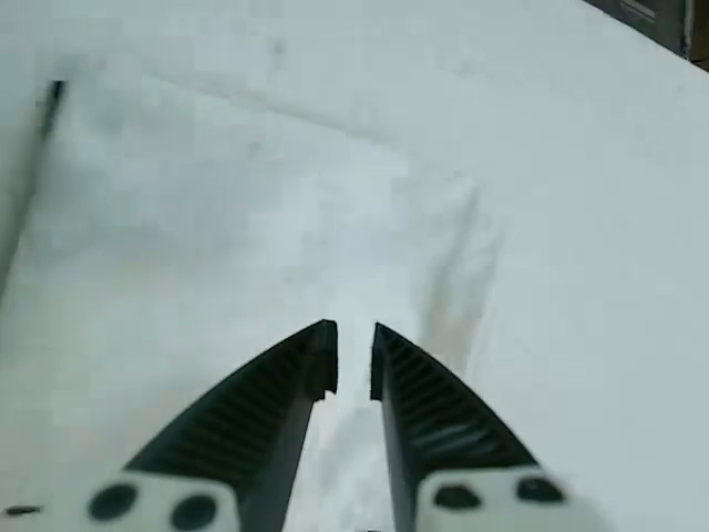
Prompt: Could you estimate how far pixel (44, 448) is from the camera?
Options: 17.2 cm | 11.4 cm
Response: 17.2 cm

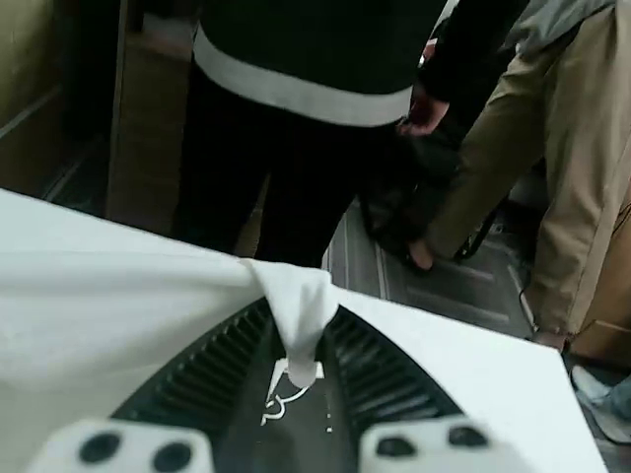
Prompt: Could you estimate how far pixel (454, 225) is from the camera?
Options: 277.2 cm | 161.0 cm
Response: 161.0 cm

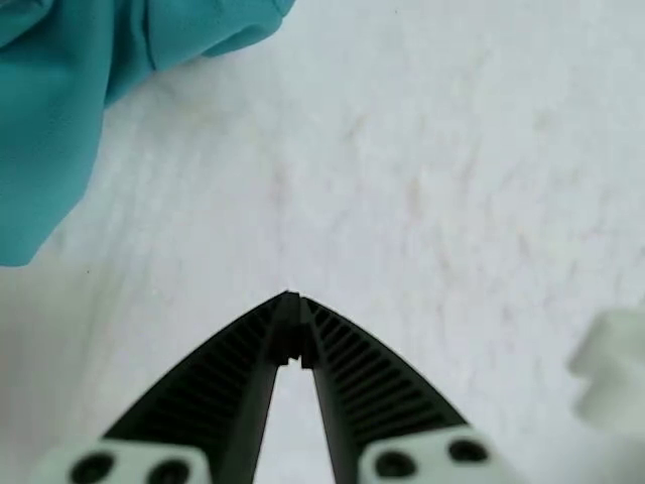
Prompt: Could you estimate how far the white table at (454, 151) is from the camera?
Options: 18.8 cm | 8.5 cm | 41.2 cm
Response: 18.8 cm

